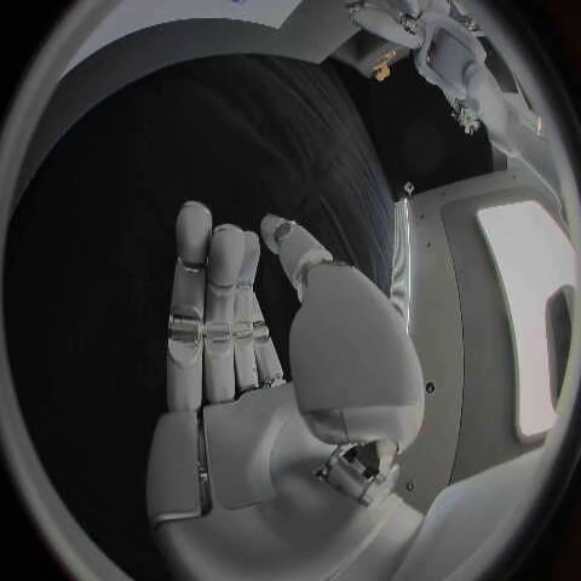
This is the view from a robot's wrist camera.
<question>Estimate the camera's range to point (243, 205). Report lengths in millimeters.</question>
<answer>675</answer>
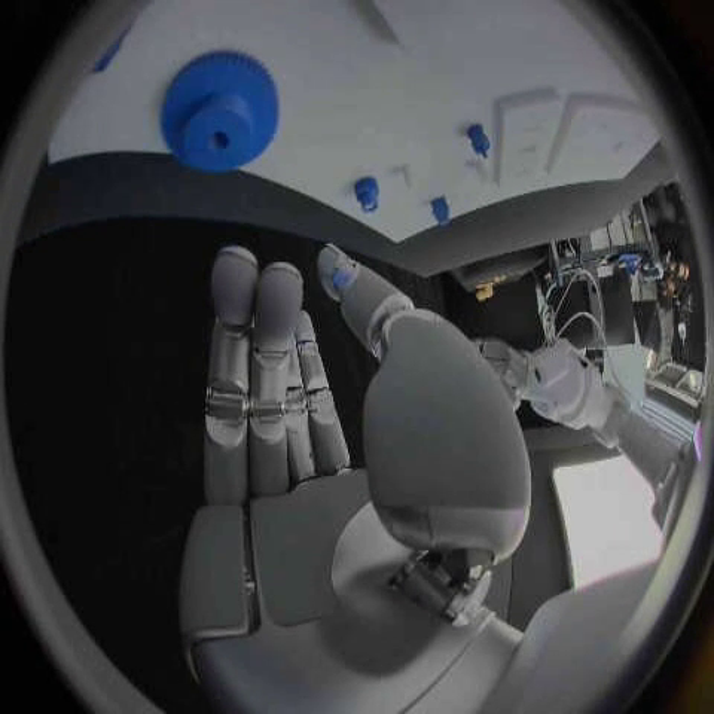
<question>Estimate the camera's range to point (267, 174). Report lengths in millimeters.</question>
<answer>120</answer>
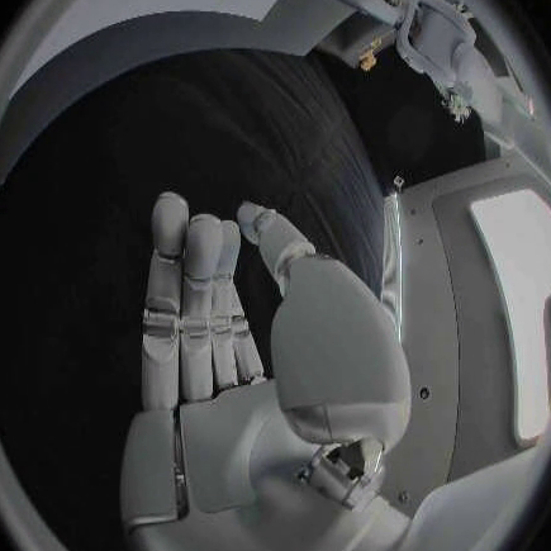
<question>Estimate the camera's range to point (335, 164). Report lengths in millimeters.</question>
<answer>1415</answer>
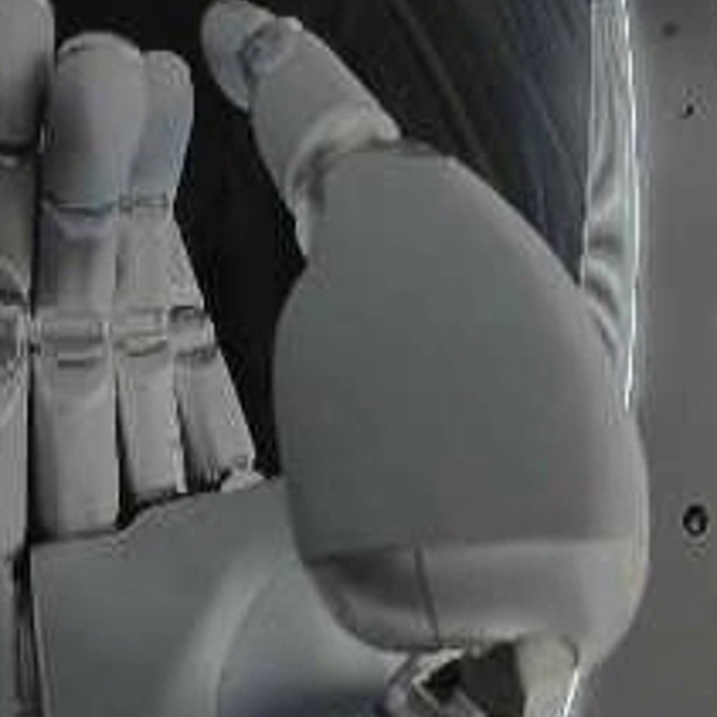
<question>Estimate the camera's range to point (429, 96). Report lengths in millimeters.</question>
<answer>1126</answer>
